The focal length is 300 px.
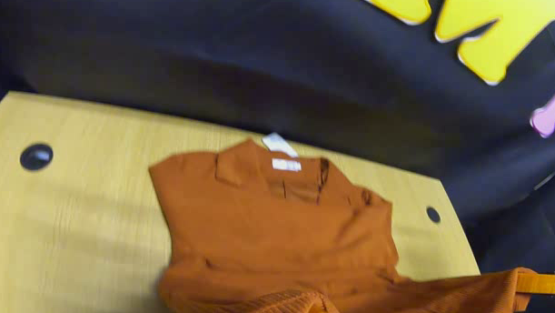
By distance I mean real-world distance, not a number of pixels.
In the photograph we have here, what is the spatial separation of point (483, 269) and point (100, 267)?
3.570ft

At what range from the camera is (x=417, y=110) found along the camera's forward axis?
1.504 ft

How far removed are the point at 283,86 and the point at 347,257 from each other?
0.310 meters

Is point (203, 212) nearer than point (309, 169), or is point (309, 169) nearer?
point (203, 212)

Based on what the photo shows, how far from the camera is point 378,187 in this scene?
59.1 centimetres

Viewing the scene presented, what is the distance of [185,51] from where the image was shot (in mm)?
311

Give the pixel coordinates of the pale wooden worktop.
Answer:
[54,266]

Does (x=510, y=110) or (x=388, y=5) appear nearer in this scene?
(x=388, y=5)

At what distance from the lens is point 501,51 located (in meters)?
0.356

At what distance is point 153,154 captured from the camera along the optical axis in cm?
42.3

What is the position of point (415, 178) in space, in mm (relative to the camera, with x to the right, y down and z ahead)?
(352, 58, 681)

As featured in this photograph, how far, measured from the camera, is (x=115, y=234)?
33.0 cm

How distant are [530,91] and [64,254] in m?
0.887

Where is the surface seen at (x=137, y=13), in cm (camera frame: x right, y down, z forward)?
(-15.4, -18.2, 25.6)

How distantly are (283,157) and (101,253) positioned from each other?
0.343 metres

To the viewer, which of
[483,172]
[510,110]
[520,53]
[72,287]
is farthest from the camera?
[483,172]

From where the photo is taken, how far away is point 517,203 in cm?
78.5

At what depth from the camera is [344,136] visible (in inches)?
19.92
